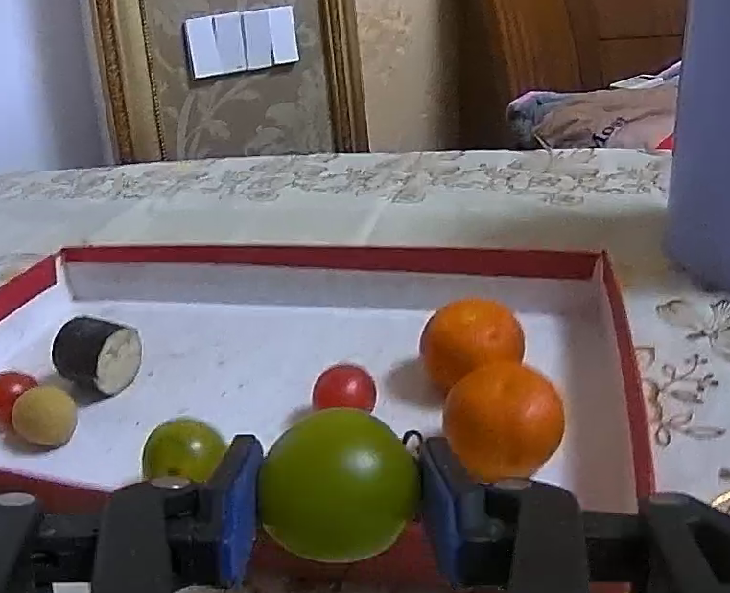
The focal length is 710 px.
Which object, the smaller green fruit at pixel (180, 449) or point (258, 11), has more distance to the camera? Answer in JSON.
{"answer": "point (258, 11)"}
how far the yellowish ball at pixel (42, 416) from the red tray at pixel (637, 398)
(Unit: centimeters) Answer in JSON.
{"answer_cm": 23.0}
How far does the dark cylinder at pixel (94, 353) sit from the smaller green fruit at pixel (180, 449)? (Unit: centimeters) Answer in JSON.
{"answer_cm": 9.4}
Distance of point (454, 167) relative to point (132, 66)? (Unit: centimeters) Answer in JSON.
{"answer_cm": 55.7}
What's the z-distance of the yellowish ball at pixel (42, 416) from the camera? (Unit: centimeters) Answer in JSON.
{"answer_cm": 27.1}
Which one's further back, the red tray at pixel (637, 398) or the dark cylinder at pixel (94, 353)? Answer in JSON.
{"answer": "dark cylinder"}
